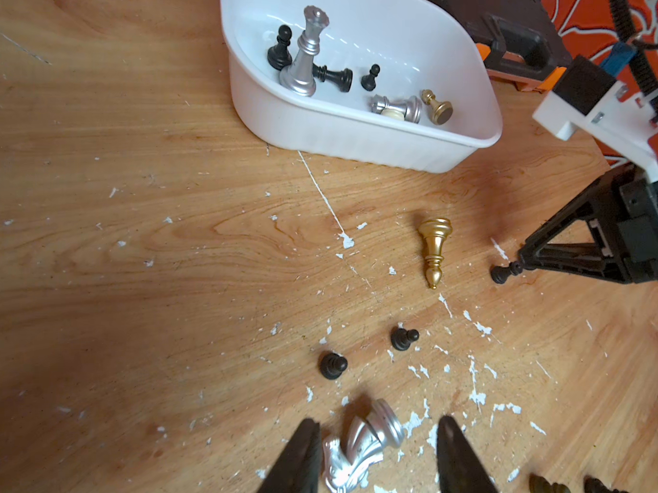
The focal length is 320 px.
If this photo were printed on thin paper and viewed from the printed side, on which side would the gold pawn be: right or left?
right
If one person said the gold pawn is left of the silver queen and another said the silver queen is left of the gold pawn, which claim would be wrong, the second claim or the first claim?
the first claim
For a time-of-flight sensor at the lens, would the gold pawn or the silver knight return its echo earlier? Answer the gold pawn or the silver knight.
the silver knight
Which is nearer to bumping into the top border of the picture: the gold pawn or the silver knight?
the gold pawn
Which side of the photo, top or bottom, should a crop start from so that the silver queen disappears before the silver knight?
top
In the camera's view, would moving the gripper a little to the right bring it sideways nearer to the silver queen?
no
